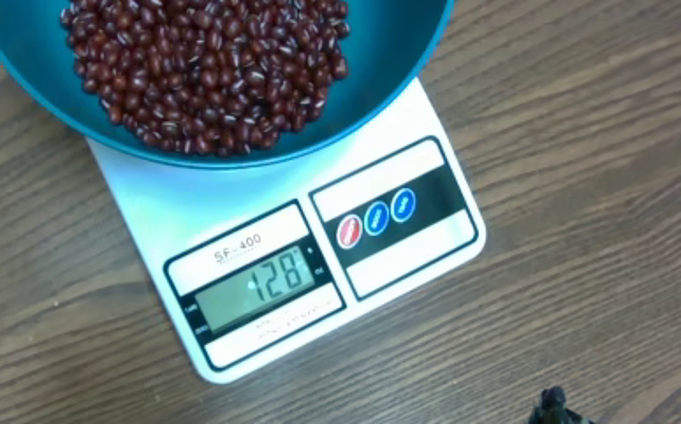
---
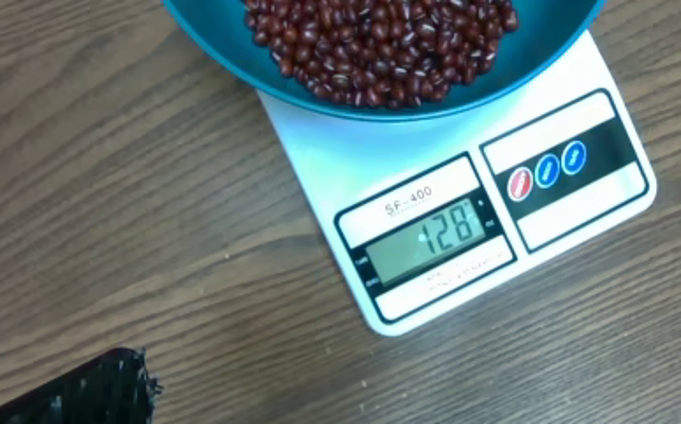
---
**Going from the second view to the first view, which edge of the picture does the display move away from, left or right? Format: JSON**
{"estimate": "right"}

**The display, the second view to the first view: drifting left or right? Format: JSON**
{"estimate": "left"}

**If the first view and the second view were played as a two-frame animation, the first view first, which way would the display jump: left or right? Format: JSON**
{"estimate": "right"}

